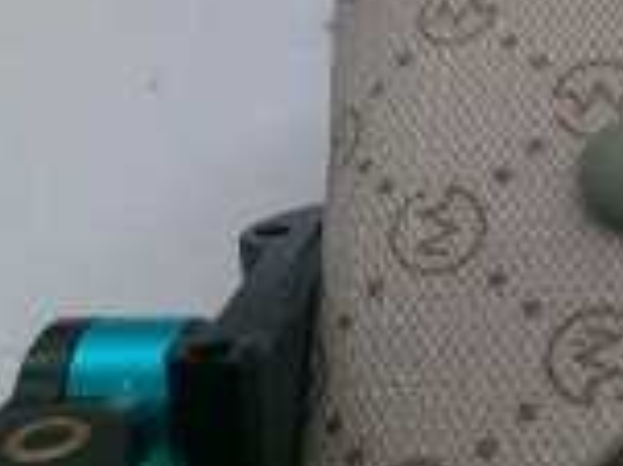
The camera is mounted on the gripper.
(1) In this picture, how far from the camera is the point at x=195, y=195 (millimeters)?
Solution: 170 millimeters.
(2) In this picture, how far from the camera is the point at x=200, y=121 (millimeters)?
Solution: 180 millimeters.
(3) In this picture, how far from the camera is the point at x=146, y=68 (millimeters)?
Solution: 190 millimeters.
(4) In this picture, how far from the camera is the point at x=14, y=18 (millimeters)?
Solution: 205 millimeters.
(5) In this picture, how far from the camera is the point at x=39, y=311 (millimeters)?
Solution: 163 millimeters.
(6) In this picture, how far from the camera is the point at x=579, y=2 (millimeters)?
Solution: 89 millimeters.
